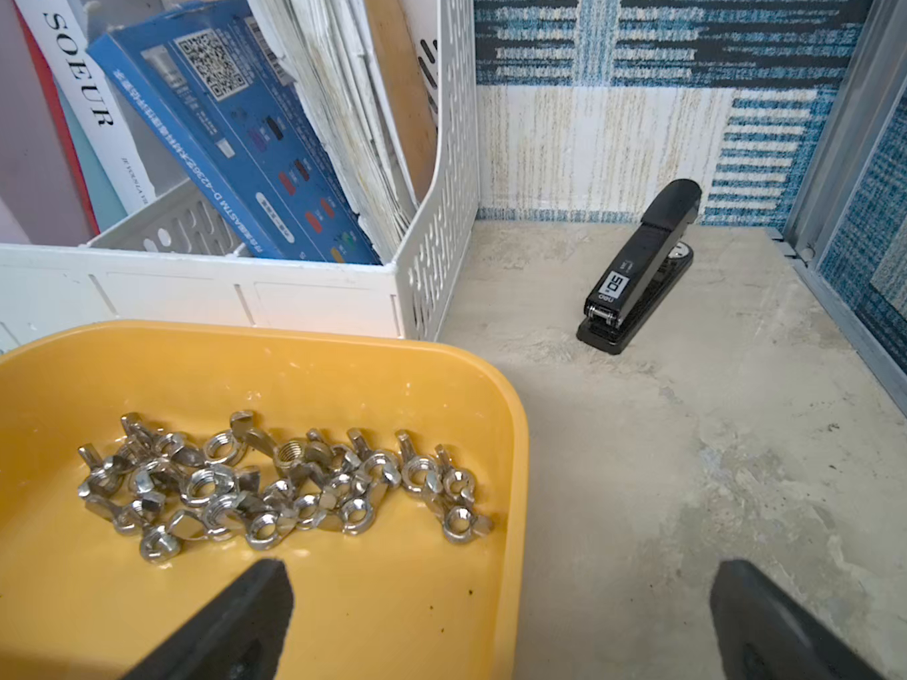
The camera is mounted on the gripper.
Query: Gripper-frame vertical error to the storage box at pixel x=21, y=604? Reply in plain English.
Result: In the end effector's frame, the vertical correction needed to align with the storage box at pixel x=21, y=604 is 9.3 centimeters down.
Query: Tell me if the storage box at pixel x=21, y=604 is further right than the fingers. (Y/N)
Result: N
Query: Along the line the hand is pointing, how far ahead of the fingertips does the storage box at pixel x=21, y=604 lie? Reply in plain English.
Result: Along the gripper's pointing direction, the storage box at pixel x=21, y=604 lies ahead of the fingertips by 5.7 centimeters.
